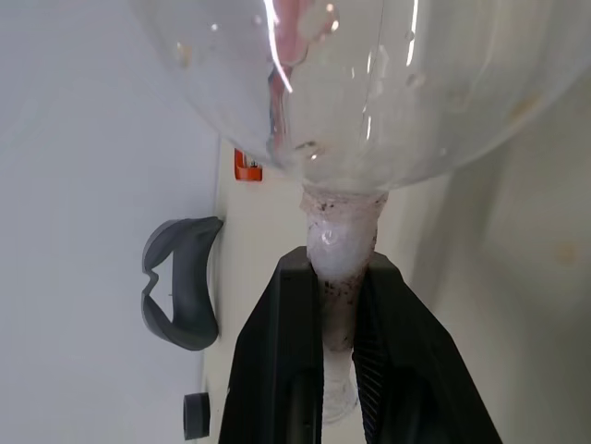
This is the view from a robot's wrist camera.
Input: Let me know the depth of the point at (x=323, y=299).
Output: 7.6 centimeters
Input: How far back is the point at (x=429, y=218) relative to the point at (x=319, y=409), as seen by the camera?
Output: 5.1 centimeters
Input: Distance, the point at (x=319, y=409) to the point at (x=323, y=299)?
Output: 2.2 centimeters
Input: If you measured straight from the point at (x=323, y=270) to the point at (x=349, y=291) with a ruler, what would you get?
Output: 0.7 centimeters
Input: Give me the direct distance from the point at (x=429, y=218) to the point at (x=257, y=313).
Output: 6.6 centimeters
